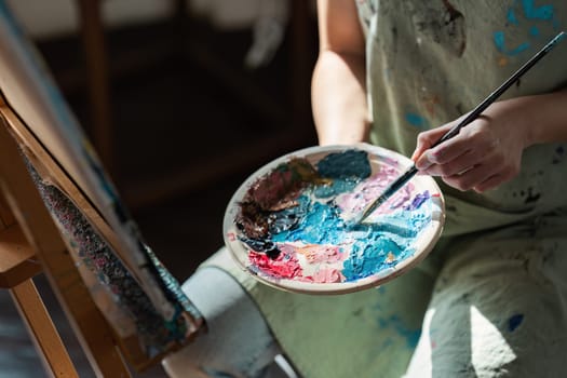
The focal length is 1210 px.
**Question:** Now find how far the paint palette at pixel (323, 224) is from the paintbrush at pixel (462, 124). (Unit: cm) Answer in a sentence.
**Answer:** The actual distance between the paintbrush at pixel (462, 124) and the paint palette at pixel (323, 224) is close to 20.8 centimetres.

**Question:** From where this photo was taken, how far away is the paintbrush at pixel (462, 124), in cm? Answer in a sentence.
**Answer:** The range from the camera to the paintbrush at pixel (462, 124) is 130.3 centimetres.

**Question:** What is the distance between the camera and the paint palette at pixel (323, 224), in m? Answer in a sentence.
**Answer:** The z-distance from the camera to the paint palette at pixel (323, 224) is 1.399 metres.

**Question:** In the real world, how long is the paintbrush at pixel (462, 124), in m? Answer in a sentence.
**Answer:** Measured end to end, the paintbrush at pixel (462, 124) is approximately 0.318 metres.

